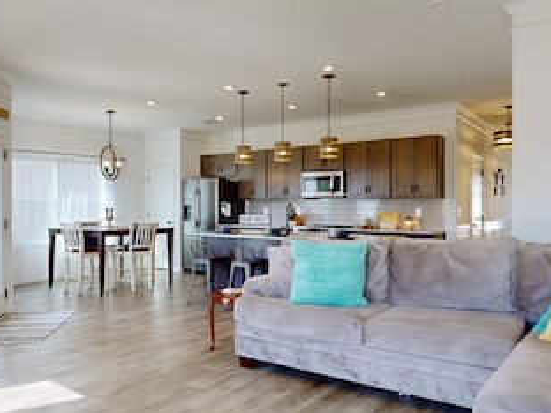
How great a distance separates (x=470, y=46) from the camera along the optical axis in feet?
14.6

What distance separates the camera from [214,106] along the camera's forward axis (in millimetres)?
7020

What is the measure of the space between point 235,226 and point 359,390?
17.8 feet

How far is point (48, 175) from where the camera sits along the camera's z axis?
26.2 ft

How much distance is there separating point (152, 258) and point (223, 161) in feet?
7.78

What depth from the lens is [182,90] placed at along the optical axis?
602 centimetres

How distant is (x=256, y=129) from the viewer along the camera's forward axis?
8925 mm

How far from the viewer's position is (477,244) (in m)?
3.53

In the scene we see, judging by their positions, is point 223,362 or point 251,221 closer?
point 223,362

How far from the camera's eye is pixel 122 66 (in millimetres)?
4907

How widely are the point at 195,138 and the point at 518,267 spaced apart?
7.03m

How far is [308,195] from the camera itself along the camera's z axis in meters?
7.95

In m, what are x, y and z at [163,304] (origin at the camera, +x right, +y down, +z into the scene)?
(-1.42, 1.23, 6.08)

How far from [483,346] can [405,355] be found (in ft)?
1.53

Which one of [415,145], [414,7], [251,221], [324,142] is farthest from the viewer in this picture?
[251,221]

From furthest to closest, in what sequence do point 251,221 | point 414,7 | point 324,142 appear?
point 251,221 → point 324,142 → point 414,7

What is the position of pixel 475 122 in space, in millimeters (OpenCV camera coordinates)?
(3227, -1361, 7958)

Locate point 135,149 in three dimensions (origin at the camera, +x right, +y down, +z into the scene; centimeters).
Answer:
(-275, -112, 934)

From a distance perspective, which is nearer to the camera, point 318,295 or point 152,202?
point 318,295

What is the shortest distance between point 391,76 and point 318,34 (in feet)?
5.33

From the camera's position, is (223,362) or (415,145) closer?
(223,362)

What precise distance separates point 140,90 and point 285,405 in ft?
14.1

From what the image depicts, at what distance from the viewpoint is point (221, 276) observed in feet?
21.1
